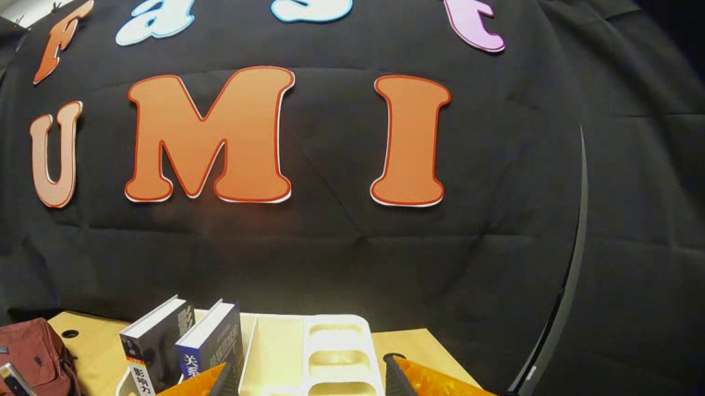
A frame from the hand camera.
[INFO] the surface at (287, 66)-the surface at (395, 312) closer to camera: the surface at (287, 66)
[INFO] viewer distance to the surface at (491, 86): 22.7 in
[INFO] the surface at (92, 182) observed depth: 17.6 in
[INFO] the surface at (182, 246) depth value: 20.1 in
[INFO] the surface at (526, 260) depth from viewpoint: 25.3 in
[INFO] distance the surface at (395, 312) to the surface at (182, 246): 19.6 in
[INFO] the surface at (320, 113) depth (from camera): 20.1 in
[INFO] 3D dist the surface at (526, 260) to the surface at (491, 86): 18.7 in
